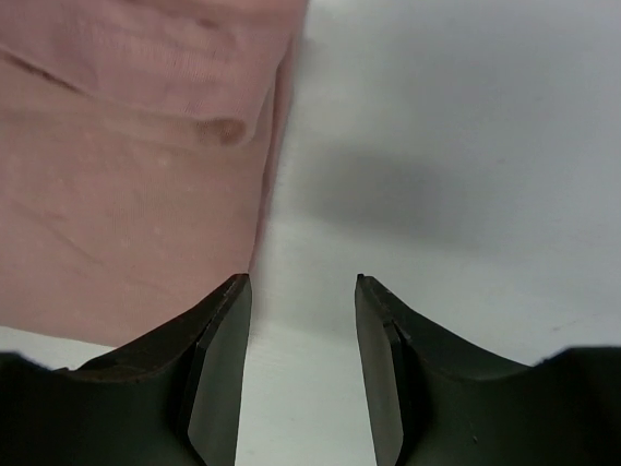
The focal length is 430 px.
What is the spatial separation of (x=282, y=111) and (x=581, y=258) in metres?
0.144

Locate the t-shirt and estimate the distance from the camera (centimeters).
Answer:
[109,160], 18.1 centimeters

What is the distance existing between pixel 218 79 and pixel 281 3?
35 millimetres

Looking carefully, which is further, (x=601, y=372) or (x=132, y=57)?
(x=132, y=57)

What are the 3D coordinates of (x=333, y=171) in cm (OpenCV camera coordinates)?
(1.0, -2.6, 18.0)

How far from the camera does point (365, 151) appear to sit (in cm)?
17.5

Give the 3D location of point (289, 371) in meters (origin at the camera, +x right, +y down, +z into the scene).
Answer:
(-0.011, 0.074, 0.232)

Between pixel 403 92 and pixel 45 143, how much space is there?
15.1cm

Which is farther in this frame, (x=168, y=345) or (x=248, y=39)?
(x=248, y=39)

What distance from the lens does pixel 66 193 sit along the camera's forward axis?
190 mm

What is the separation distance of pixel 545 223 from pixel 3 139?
0.235 metres

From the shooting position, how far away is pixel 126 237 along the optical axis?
199 millimetres

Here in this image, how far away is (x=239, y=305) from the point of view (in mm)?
131

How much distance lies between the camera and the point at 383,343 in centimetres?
9.7

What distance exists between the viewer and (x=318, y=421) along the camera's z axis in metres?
0.247

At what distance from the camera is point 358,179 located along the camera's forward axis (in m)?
0.181

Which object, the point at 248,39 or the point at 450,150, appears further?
the point at 450,150

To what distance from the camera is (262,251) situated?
0.653ft
